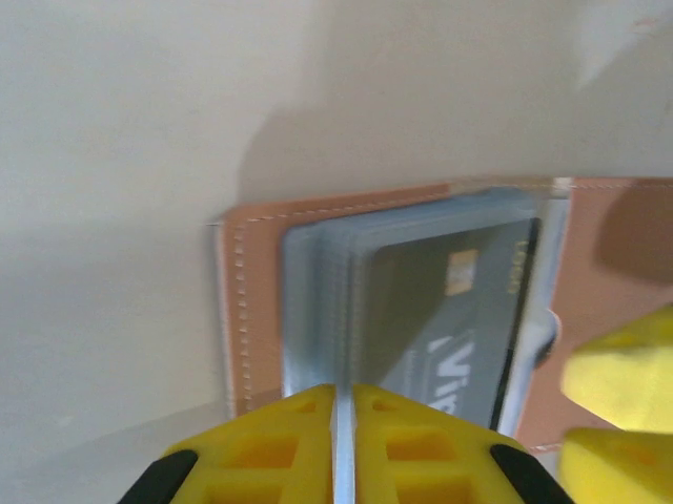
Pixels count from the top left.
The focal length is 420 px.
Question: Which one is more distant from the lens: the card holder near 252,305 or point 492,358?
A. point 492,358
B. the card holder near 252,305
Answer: A

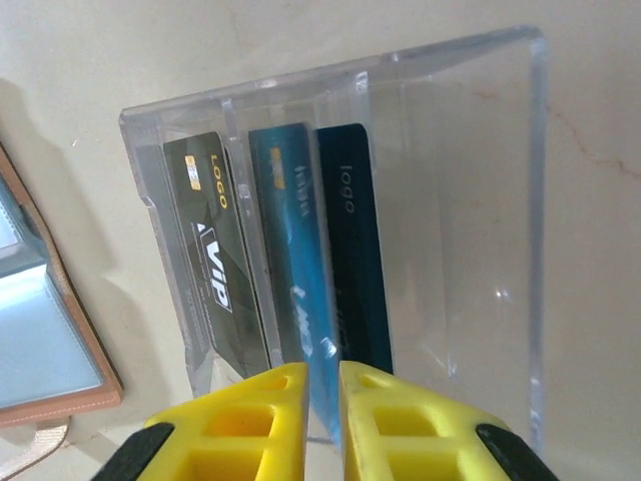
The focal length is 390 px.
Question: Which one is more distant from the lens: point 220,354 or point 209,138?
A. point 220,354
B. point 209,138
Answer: A

